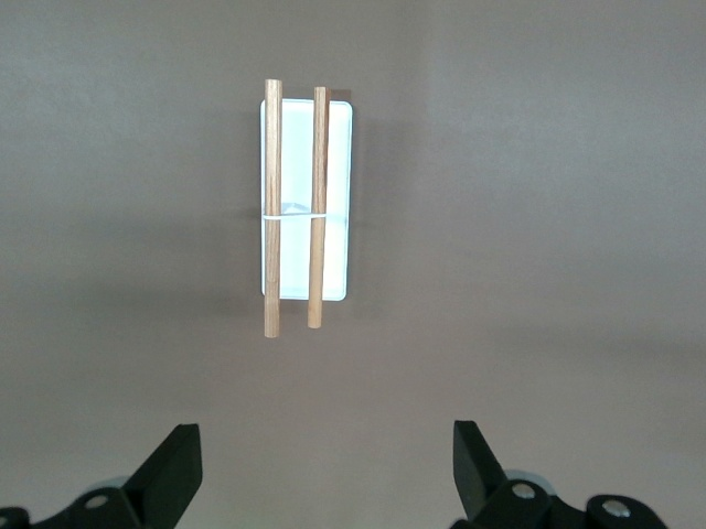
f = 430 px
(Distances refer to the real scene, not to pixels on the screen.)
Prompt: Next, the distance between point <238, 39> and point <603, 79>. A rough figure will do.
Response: 42 cm.

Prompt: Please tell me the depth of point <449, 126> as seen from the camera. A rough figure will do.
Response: 50 cm.

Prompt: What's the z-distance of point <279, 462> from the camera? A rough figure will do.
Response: 60 cm.

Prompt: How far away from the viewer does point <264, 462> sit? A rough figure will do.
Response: 60 cm.

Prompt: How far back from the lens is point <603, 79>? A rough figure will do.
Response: 50 cm.

